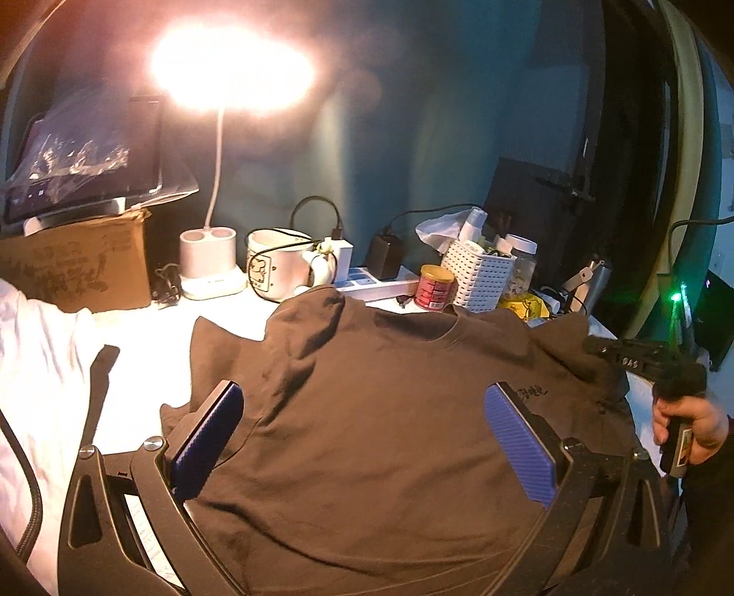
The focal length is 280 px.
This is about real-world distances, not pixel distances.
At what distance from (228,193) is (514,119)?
57.0 centimetres

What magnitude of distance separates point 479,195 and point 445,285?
0.165 meters

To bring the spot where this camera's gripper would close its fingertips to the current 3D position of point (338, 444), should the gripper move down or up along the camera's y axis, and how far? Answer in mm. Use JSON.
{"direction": "down", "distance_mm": 82}

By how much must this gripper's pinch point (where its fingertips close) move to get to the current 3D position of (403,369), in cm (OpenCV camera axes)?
(4.5, 4.1, 18.4)

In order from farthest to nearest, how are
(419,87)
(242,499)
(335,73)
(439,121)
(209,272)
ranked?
1. (209,272)
2. (439,121)
3. (419,87)
4. (335,73)
5. (242,499)

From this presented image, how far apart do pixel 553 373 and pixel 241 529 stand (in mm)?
404

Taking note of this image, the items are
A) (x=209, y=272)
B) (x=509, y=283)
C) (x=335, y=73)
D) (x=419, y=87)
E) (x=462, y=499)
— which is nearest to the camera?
(x=462, y=499)

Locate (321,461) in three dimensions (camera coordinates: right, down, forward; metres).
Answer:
(-0.034, 0.124, 0.195)

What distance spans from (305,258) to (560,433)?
0.396 m

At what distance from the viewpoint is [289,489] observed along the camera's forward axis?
16.7cm

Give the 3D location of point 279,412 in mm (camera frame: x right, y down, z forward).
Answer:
(-73, 93, 220)

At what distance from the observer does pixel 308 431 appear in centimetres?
21.6

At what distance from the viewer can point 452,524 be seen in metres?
0.159

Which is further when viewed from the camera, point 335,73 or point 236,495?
point 335,73

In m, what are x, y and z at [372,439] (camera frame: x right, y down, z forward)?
(0.007, 0.118, 0.225)

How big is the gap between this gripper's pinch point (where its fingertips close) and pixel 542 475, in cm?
9.0

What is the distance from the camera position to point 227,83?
220 mm

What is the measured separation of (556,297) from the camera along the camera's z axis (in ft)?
1.823

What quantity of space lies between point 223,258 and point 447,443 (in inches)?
15.20

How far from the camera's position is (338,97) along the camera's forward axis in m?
0.285

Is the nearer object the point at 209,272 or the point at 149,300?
the point at 149,300

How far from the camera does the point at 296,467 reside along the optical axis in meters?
0.183

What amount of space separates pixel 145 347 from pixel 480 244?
514 millimetres

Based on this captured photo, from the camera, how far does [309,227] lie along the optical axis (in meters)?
0.430

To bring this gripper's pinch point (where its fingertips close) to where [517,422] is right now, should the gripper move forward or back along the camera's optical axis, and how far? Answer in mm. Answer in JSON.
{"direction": "back", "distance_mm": 53}

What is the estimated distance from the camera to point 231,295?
0.375m

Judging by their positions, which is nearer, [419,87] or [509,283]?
[419,87]
